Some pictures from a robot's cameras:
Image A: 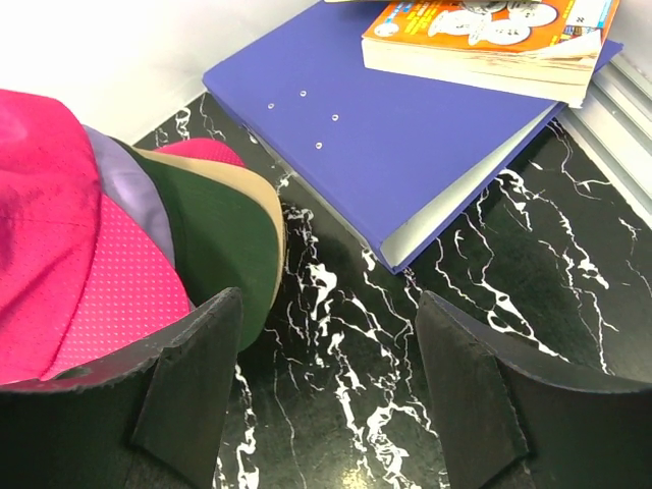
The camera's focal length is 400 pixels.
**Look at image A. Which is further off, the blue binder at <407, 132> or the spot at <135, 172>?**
The blue binder at <407, 132>

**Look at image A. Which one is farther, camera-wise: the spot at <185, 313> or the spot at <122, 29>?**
The spot at <122, 29>

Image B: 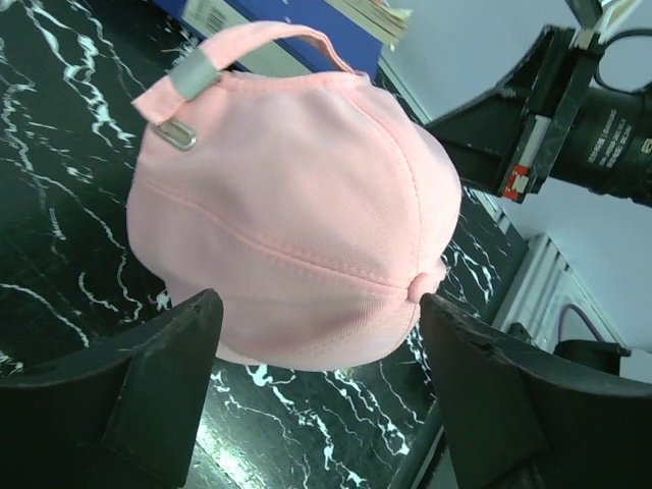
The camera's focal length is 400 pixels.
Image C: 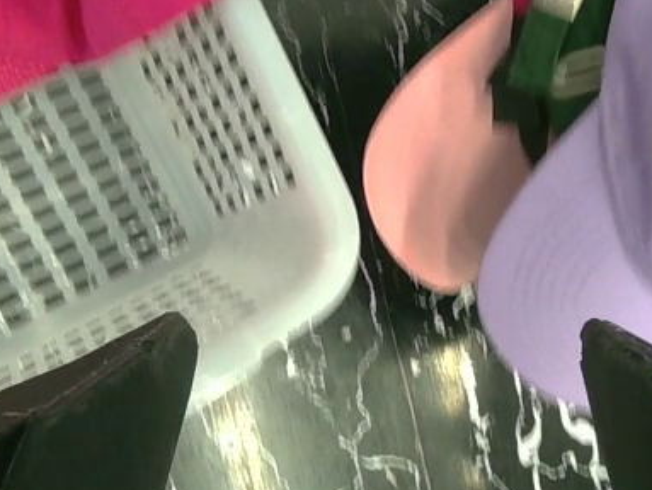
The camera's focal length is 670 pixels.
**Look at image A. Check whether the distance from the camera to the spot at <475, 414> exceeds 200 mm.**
No

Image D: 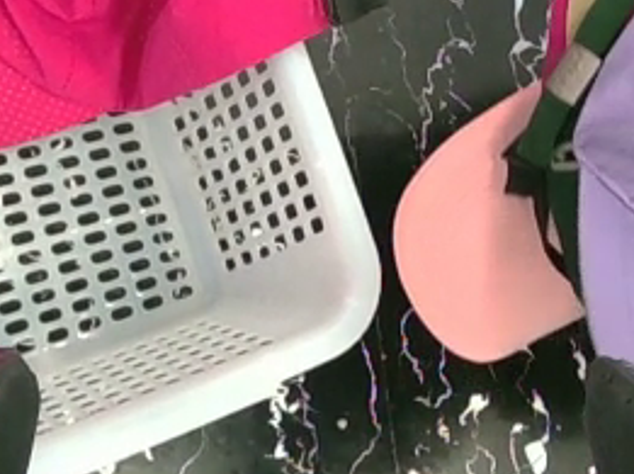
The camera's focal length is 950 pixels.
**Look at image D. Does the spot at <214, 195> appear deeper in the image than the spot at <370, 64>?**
No

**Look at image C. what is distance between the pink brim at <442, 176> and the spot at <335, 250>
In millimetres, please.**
80 mm

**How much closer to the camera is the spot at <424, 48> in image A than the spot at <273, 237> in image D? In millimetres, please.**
73 mm

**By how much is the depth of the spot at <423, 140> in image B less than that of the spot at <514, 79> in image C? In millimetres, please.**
65 mm

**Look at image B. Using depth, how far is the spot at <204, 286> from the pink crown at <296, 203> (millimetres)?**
62 mm

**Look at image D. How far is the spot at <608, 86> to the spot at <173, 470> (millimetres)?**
261 mm

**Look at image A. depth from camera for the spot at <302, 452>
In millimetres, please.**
355 mm

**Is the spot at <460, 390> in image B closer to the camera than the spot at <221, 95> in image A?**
Yes

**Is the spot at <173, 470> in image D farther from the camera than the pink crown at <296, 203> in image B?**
Yes

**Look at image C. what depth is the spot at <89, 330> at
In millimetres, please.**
309 mm

